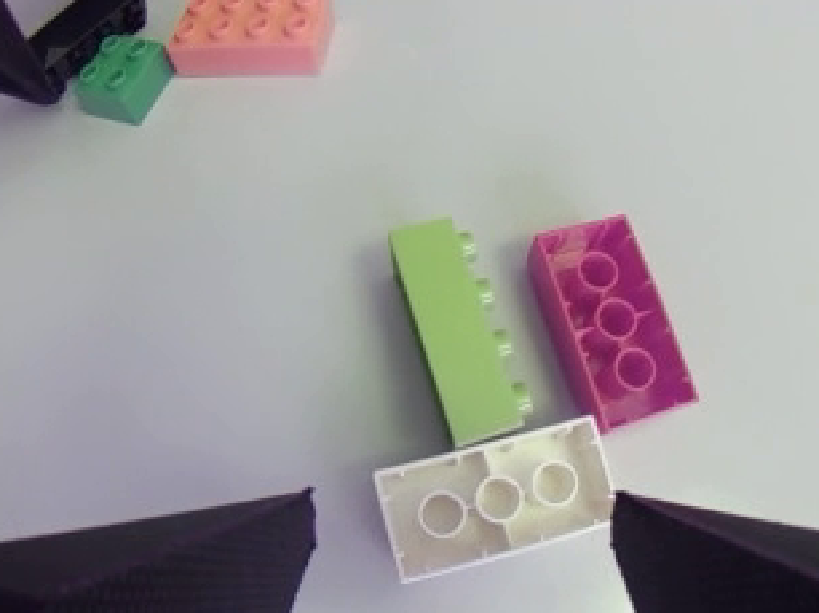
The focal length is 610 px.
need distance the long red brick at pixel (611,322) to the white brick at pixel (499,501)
6.4cm
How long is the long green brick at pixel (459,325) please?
6.3cm
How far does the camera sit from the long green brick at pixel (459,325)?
16.4cm
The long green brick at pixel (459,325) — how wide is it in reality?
2.1cm
